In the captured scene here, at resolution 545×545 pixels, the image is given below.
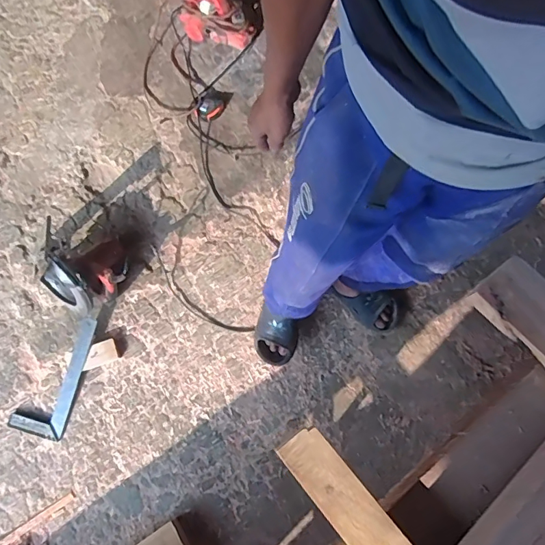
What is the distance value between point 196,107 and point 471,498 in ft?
4.146

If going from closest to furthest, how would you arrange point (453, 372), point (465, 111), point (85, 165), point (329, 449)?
1. point (465, 111)
2. point (329, 449)
3. point (453, 372)
4. point (85, 165)

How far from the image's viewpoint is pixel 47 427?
1174 mm

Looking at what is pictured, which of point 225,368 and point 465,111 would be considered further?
point 225,368

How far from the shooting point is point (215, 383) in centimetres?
122.7

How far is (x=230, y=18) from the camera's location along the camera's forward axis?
4.713 feet

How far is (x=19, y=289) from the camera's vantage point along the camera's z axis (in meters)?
1.270

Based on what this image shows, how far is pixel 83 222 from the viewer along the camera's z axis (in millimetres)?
1343

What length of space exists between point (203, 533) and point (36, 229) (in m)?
1.008

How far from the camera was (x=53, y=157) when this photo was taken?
1.391m

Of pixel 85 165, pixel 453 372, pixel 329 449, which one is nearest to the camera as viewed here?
pixel 329 449

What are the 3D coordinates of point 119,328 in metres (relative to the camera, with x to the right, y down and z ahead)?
(-0.452, 0.166, 1.261)

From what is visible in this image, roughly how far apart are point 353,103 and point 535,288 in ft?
1.115

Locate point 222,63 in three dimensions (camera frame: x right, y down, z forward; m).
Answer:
(-0.170, -0.690, 1.496)

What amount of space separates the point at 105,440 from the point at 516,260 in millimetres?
1081

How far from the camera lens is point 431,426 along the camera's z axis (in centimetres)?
120.5

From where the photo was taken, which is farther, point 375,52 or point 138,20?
point 138,20

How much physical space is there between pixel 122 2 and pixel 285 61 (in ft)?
4.232

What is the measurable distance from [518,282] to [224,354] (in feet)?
2.697

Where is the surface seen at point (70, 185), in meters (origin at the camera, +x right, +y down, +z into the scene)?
(-0.643, -0.273, 1.374)

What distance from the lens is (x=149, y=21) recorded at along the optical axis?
1.502 metres

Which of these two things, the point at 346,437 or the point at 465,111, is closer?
the point at 465,111

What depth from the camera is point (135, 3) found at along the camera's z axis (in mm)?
1530
